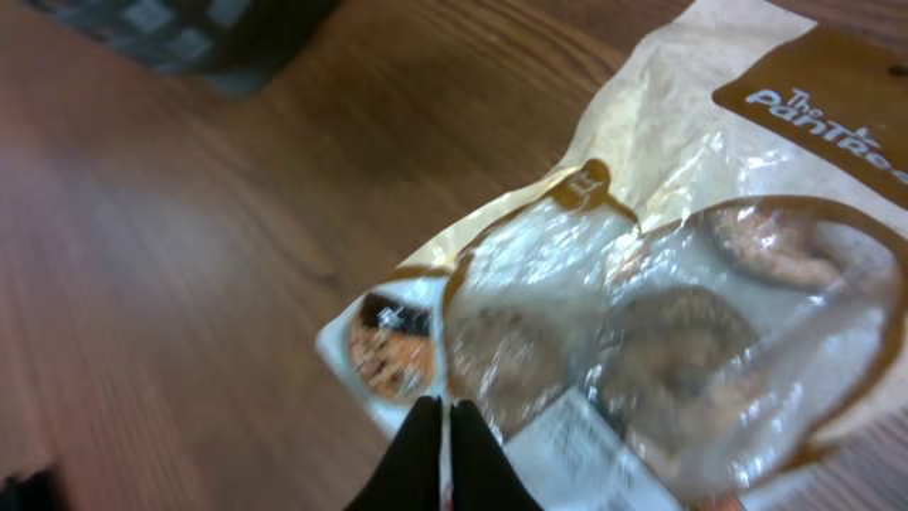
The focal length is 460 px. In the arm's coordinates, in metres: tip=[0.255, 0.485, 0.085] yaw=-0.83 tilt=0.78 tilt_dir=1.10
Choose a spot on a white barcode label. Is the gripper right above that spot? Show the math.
White barcode label: at (569, 440)
Spot straight below the gripper: (513, 411)
Error right in the image ≈ 0.017 m
Error up in the image ≈ -0.009 m
Image right, in the arm's axes = (cos(yaw), sin(yaw)) = (cos(-0.83), sin(-0.83)) = (0.675, -0.738)
Image up, in the arm's axes = (-sin(yaw), cos(yaw)) = (0.738, 0.675)
Move = error right * image right + error up * image up = 0.017 * (0.675, -0.738) + (-0.009) * (0.738, 0.675) = (0.005, -0.019) m
Target = tip + move = (0.255, 0.485) + (0.005, -0.019) = (0.260, 0.466) m
Length of the move = sqrt(0.005^2 + (-0.019)^2) = 0.01965 m
Lined up (within 0.02 m)? 0.01965 < 0.02, so yes
